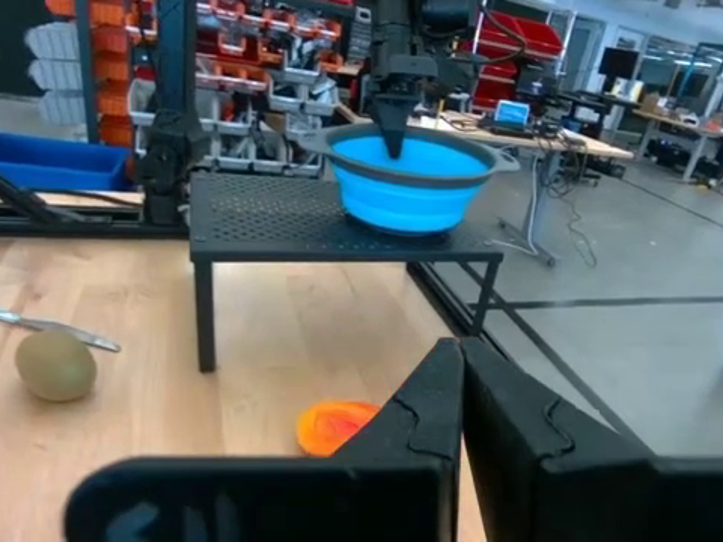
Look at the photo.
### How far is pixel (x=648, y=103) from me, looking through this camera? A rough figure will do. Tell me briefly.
Roughly 500cm from the viewpoint.

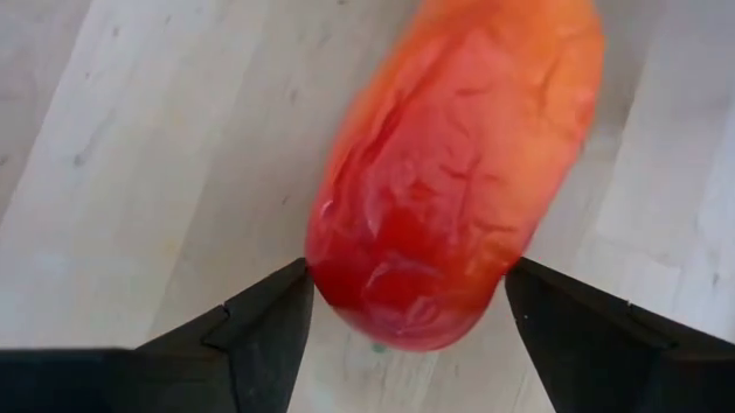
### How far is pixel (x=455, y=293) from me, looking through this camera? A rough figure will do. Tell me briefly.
Roughly 8cm from the viewpoint.

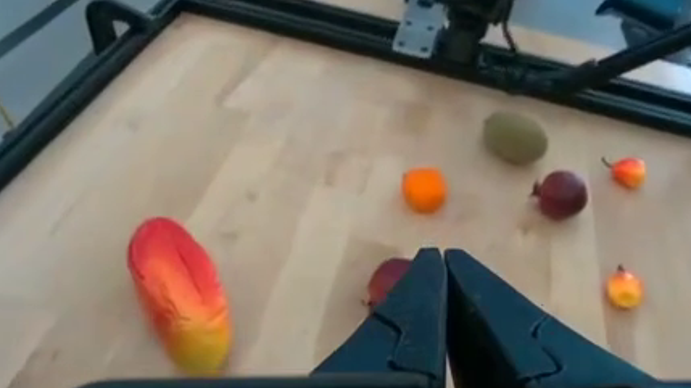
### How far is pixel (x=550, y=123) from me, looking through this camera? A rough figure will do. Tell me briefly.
Roughly 62cm from the viewpoint.

